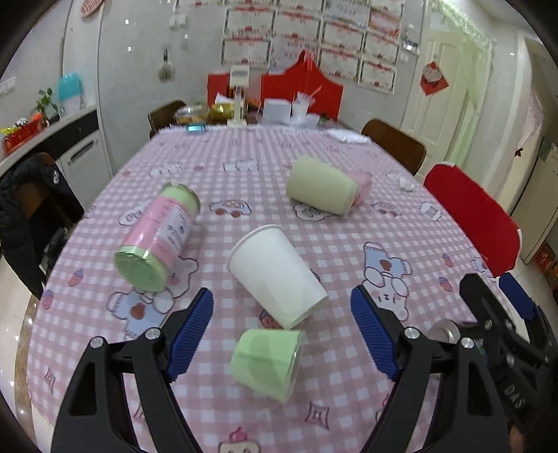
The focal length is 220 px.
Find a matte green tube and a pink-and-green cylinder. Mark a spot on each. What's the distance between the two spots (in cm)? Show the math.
Matte green tube: pixel (322, 188), depth ≈ 31.3 cm
Pink-and-green cylinder: pixel (159, 235), depth ≈ 19.4 cm
Difference across the image ≈ 19.8 cm
Depth difference = 31.3 − 19.4 = 11.9 cm
Distance = √(difference across the image² + depth difference²) = √(19.8² + 11.9²) = 23.1 cm
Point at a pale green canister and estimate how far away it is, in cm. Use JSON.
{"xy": [266, 362], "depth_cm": 12.5}
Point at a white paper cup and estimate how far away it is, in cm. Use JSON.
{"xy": [275, 275], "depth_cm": 18.4}
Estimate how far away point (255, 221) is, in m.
0.317
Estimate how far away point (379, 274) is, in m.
0.265
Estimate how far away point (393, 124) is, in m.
1.217
